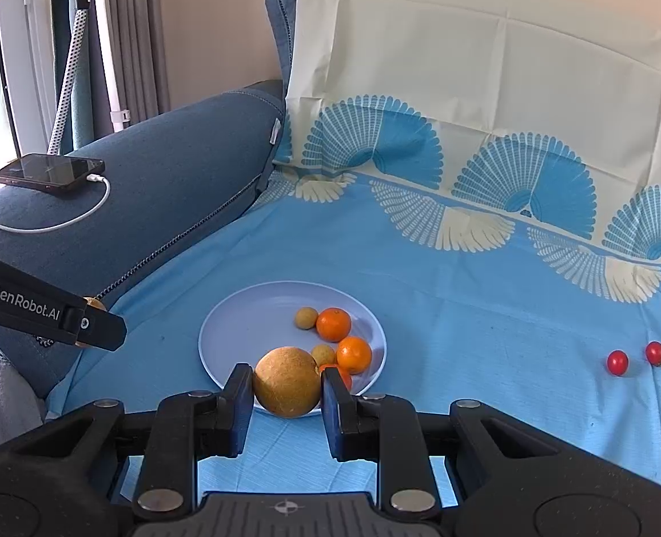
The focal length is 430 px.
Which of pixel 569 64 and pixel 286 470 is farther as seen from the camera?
pixel 569 64

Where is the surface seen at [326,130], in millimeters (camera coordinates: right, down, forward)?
(-5, -245, 737)

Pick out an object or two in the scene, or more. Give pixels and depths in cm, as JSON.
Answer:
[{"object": "paler tan round fruit", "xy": [287, 382], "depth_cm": 12.3}]

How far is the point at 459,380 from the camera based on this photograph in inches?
16.79

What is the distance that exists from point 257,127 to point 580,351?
0.620m

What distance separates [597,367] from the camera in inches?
17.25

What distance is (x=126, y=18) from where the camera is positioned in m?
0.830

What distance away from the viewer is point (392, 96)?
697 millimetres

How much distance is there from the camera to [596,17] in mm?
529

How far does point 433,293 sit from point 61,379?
45.3cm

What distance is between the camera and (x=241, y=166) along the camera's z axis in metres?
0.681

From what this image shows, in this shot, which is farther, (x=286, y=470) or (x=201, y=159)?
(x=201, y=159)

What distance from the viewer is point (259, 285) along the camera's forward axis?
494mm

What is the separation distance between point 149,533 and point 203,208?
59.3 centimetres

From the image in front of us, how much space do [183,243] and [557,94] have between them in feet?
2.116

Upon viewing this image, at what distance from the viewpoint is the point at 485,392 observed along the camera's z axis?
413mm

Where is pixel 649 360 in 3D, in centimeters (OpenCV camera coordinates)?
(42.2, 11.5, 43.6)

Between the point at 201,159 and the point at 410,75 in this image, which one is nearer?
the point at 201,159
